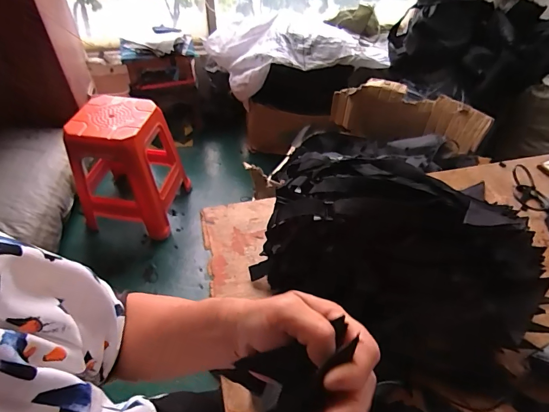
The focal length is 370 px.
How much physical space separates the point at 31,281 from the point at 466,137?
121.0 centimetres

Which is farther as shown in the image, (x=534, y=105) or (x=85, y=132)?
(x=534, y=105)

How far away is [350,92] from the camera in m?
1.33

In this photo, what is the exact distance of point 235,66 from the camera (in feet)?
5.42

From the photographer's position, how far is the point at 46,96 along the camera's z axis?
57.70 inches

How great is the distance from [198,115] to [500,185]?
1.56 meters

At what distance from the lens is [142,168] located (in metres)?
1.28

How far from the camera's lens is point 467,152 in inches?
45.85

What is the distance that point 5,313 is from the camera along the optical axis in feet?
0.70

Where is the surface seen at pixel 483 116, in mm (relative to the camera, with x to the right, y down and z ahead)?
(622, -267, 1101)

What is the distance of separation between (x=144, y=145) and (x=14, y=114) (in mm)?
631

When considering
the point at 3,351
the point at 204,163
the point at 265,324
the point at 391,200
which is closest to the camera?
the point at 3,351

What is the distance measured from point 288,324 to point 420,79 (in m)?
1.45

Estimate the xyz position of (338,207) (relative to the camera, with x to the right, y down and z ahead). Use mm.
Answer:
(82, 2, 476)

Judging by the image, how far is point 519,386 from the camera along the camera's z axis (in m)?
0.48

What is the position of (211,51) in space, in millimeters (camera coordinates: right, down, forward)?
(-295, -721, 1731)

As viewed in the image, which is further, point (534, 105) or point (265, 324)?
point (534, 105)

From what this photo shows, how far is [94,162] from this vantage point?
1.55 metres

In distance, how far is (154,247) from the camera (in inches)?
58.95

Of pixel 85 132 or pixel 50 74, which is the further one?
pixel 50 74

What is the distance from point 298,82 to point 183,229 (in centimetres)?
82.2

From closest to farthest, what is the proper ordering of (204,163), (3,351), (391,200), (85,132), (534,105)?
(3,351) < (391,200) < (85,132) < (534,105) < (204,163)

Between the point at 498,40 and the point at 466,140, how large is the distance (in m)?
0.49
